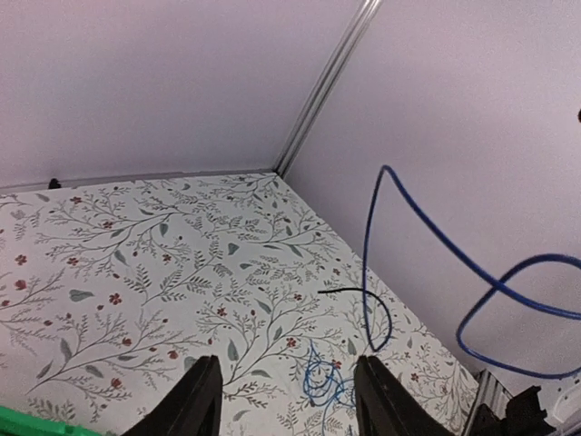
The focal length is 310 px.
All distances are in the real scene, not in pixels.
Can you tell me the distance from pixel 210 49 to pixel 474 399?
2.676ft

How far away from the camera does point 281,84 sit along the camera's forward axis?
64.3 cm

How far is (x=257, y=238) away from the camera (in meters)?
0.558

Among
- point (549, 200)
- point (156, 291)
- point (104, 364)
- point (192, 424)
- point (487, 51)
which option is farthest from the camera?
point (487, 51)

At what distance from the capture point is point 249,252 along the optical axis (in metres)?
0.517

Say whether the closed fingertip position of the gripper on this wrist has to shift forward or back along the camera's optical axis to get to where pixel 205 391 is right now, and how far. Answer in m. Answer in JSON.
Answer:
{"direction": "back", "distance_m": 0.018}

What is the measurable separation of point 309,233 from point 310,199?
179 mm

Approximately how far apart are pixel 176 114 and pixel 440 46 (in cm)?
55.1

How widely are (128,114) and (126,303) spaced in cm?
31.2

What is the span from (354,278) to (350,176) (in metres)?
0.250

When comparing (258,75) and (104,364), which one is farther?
(258,75)

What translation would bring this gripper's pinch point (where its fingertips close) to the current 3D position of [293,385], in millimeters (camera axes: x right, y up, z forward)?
(7, -168, 262)

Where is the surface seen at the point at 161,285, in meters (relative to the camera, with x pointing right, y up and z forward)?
(-0.170, -0.097, 0.385)

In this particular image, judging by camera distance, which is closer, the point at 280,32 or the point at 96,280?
the point at 96,280

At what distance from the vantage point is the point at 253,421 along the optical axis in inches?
11.59

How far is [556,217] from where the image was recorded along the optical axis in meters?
0.427

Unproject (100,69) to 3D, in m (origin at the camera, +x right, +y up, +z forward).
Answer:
(-0.281, 0.216, 0.371)

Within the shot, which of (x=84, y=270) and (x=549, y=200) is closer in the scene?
(x=84, y=270)

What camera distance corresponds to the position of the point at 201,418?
0.072 meters

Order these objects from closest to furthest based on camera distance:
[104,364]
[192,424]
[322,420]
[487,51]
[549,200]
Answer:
[192,424], [104,364], [322,420], [549,200], [487,51]

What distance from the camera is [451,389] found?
455 millimetres

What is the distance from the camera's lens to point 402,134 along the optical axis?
62.2 cm

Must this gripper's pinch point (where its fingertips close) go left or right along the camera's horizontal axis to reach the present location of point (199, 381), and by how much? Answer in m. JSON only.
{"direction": "left", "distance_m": 0.025}

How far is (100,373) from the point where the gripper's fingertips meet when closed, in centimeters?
28.1

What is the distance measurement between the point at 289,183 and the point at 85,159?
532 millimetres

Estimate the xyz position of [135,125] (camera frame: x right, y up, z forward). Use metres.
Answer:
(-0.266, 0.154, 0.483)

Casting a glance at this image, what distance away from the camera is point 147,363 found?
0.293 meters
